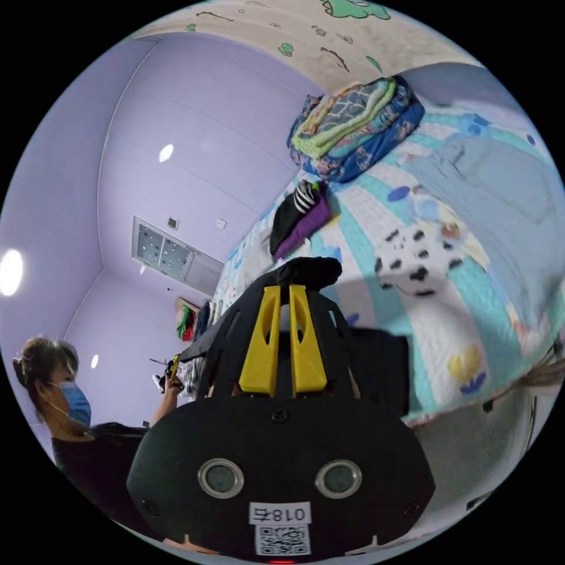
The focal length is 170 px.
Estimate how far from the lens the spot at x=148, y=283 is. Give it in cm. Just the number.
269.7
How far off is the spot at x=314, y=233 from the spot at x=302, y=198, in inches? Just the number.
6.2
